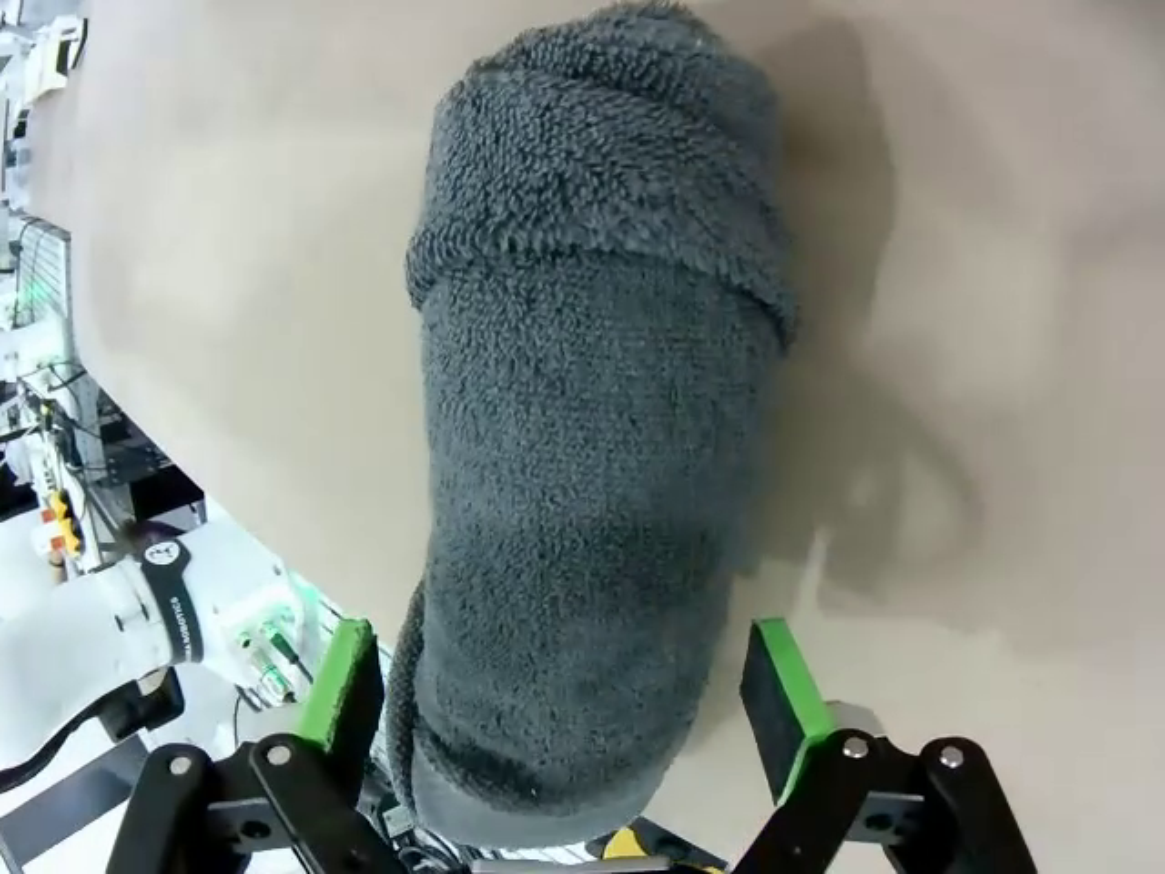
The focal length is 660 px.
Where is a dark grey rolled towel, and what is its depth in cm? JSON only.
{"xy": [590, 437], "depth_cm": 10.9}
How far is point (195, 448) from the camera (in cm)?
38.5
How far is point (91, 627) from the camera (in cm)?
43.7
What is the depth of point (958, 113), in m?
0.11
